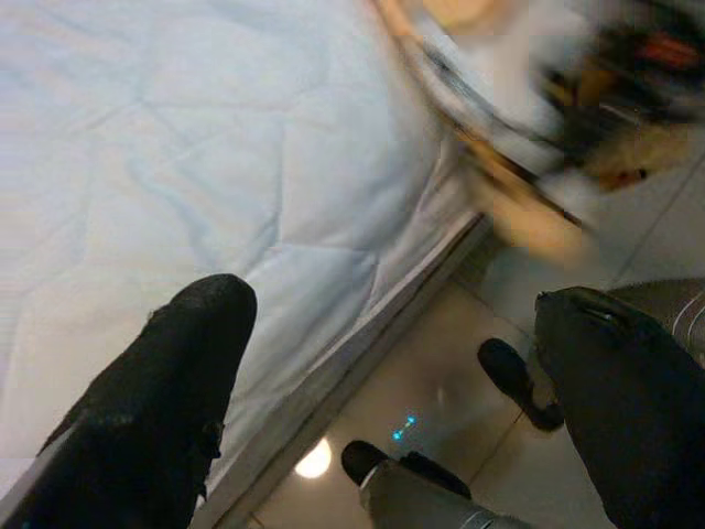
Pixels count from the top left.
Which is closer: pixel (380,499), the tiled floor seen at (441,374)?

pixel (380,499)

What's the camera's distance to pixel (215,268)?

261 mm

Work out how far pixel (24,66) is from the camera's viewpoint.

286 mm

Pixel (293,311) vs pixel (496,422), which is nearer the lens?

pixel (293,311)

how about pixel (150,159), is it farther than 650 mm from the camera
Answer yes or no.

no

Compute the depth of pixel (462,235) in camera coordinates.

397 mm

